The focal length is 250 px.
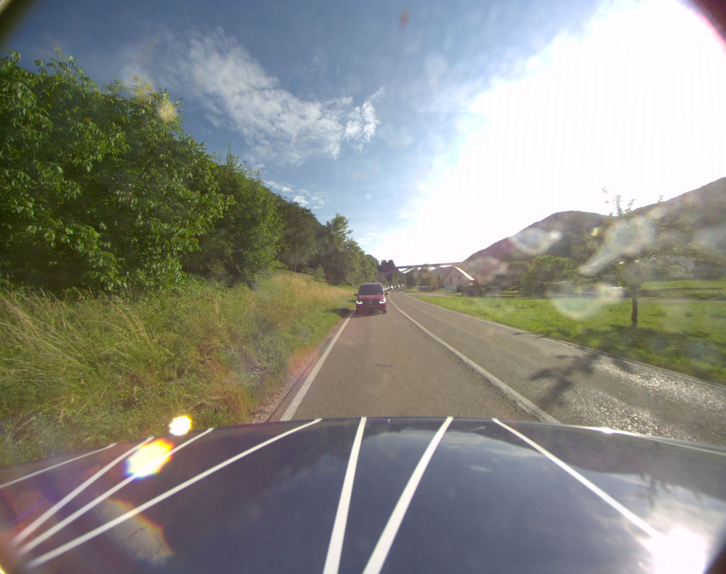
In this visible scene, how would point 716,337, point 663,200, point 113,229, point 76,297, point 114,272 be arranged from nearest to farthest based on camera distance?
point 76,297 < point 114,272 < point 113,229 < point 716,337 < point 663,200

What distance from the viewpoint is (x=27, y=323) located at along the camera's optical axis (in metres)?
4.00

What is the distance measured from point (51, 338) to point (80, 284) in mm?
1839

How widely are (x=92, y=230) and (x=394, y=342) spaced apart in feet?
29.8

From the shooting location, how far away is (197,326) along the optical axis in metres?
6.14

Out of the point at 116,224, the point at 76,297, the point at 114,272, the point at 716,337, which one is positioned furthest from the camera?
the point at 716,337

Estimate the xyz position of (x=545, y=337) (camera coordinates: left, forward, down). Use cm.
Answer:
(-542, 765, 143)

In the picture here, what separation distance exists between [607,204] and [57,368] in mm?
19631

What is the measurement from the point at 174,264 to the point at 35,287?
2502 mm

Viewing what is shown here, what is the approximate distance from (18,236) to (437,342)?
9.99 m

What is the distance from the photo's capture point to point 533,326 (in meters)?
10.7

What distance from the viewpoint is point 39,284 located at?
5.42 m

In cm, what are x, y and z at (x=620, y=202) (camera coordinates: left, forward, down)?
(-1247, 1243, -426)

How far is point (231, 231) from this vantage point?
44.2 ft

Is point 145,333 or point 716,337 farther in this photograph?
point 716,337

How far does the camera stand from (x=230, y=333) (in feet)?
22.8

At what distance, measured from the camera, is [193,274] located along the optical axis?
1231 centimetres

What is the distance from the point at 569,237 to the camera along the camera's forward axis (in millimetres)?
13153

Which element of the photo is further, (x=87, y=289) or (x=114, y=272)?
(x=114, y=272)

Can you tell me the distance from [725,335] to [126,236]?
20.1 m

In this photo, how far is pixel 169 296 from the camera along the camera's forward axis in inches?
351

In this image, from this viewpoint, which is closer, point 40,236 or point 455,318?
point 40,236

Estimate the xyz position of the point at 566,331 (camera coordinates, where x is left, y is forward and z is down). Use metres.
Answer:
(-7.62, 9.61, 1.58)
